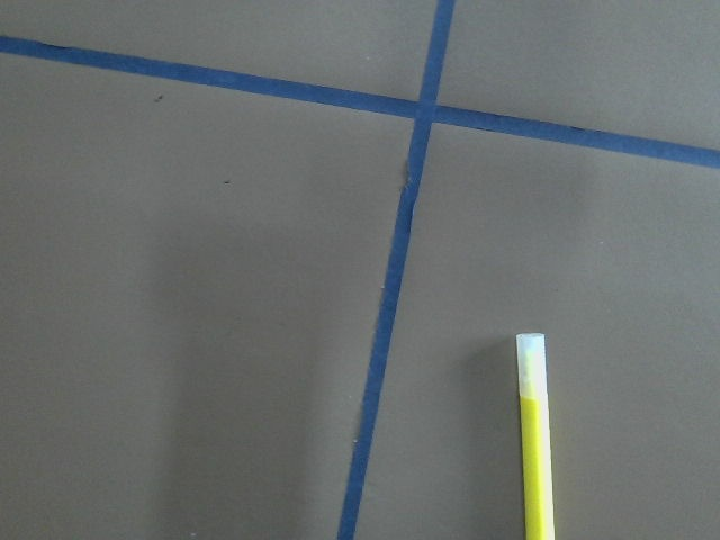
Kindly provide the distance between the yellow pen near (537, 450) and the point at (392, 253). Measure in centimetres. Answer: ~14.4 cm
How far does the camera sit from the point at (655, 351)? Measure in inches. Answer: I'd estimate 12.0 in.
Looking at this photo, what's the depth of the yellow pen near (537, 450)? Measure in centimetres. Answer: 30.5 cm.
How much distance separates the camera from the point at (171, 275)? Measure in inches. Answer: 12.5 in, roughly.
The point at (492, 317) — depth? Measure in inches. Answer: Estimated at 12.2 in.
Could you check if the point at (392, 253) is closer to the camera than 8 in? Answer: no
